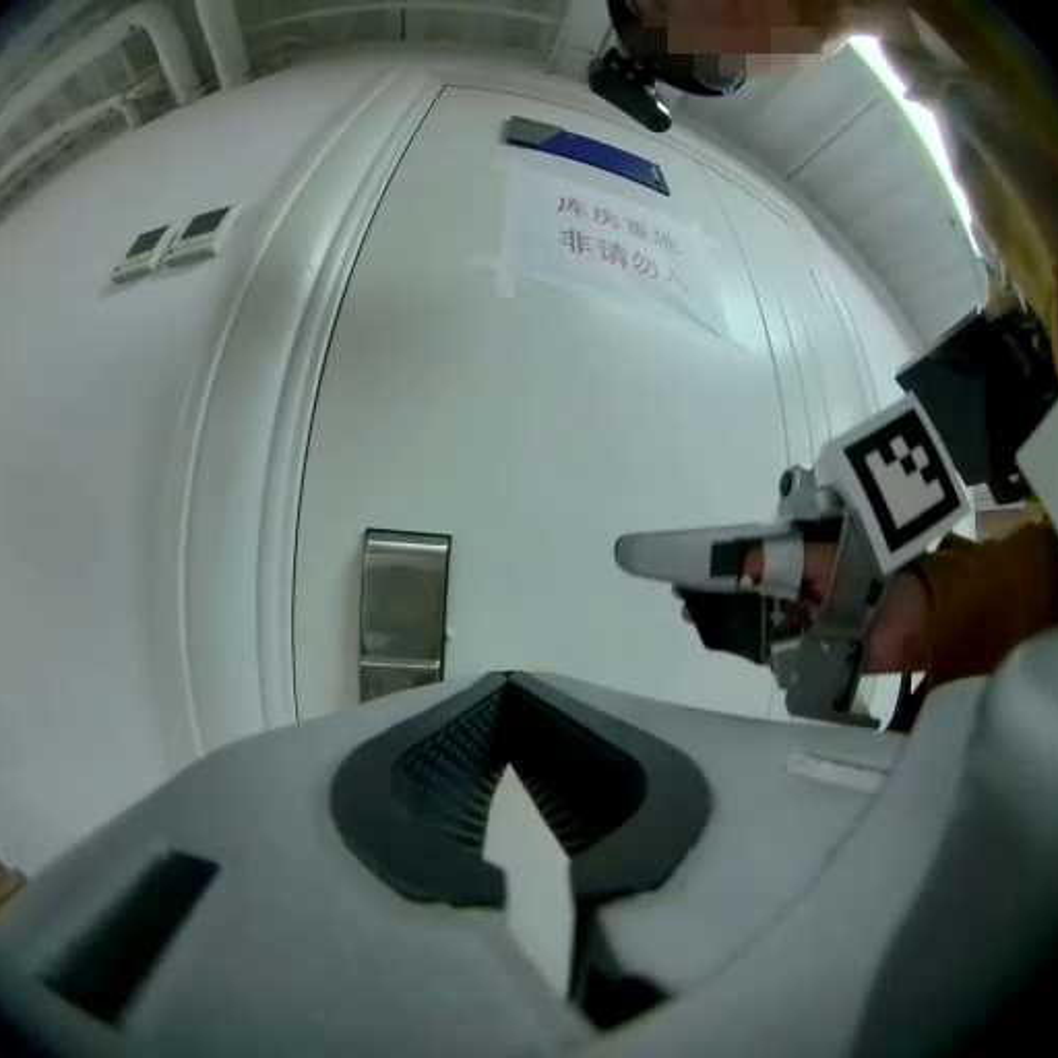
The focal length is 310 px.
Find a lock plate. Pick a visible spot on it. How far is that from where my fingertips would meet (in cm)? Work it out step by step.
Where the fingertips would meet: at (513, 669), depth ≈ 11.0 cm
Lock plate: at (403, 614), depth ≈ 22.9 cm
Ahead = object depth - fingertip depth = 22.9 - 11.0 = 11.9 cm
Right of the fingertips ≈ -7.5 cm
Down from the fingertips ≈ 1.5 cm
Distance = sqrt(ahead^2 + right^2 + down^2) = sqrt(11.9^2 + (-7.5)^2 + 1.5^2) = 14.1 cm
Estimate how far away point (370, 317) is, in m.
0.235
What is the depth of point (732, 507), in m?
0.294
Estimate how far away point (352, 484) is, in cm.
23.0
